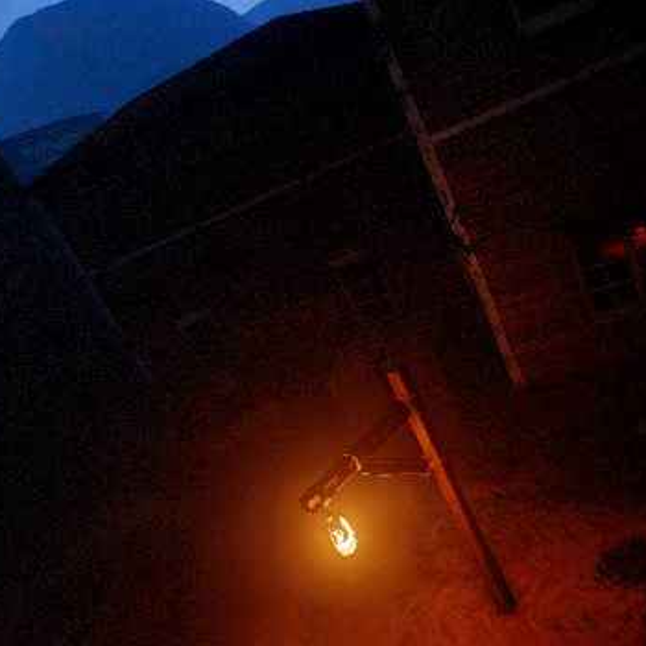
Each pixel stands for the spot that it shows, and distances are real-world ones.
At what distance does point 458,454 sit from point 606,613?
11.3ft

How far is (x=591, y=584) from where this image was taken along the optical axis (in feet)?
21.6

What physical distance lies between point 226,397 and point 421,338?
4256 millimetres

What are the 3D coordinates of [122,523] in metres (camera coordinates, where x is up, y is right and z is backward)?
(-4.46, -4.41, -13.45)

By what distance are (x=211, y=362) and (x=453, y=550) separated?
26.0ft

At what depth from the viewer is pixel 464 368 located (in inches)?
451

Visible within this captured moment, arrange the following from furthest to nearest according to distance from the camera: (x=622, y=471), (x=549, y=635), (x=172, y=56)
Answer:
1. (x=172, y=56)
2. (x=622, y=471)
3. (x=549, y=635)

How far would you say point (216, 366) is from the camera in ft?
46.6

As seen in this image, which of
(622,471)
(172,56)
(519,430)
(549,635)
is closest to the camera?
(549,635)

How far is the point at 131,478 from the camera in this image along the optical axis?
1546cm

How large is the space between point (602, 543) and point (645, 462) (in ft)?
4.96

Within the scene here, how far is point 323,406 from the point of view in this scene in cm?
1359

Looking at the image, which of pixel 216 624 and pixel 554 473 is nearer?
pixel 554 473

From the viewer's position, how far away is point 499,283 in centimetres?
816

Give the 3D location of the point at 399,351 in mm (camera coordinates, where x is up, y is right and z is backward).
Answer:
(-509, 1382, -10356)

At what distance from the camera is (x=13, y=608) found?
483 inches

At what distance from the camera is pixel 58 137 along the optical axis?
1966 inches

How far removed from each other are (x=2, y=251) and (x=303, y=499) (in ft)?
56.6

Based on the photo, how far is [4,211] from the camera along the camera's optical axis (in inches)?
764

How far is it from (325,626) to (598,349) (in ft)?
17.6

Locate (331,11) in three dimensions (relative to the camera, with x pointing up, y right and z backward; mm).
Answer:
(5377, 175, -10230)

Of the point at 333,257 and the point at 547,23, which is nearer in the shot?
the point at 547,23

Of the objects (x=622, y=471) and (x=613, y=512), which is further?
(x=622, y=471)
